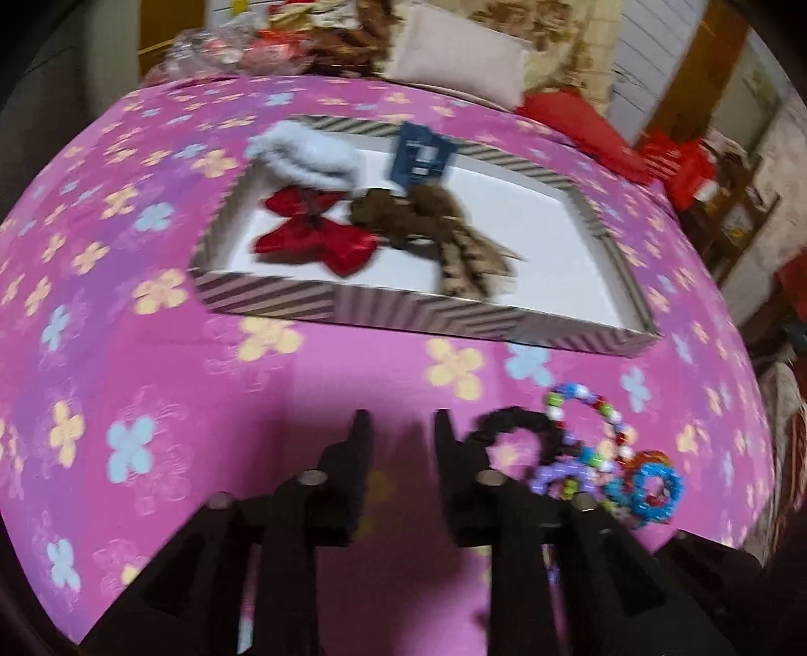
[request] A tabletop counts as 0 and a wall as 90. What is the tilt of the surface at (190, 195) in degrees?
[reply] 0
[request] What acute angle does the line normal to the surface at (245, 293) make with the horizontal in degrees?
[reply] 2
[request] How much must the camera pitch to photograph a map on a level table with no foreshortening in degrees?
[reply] 34
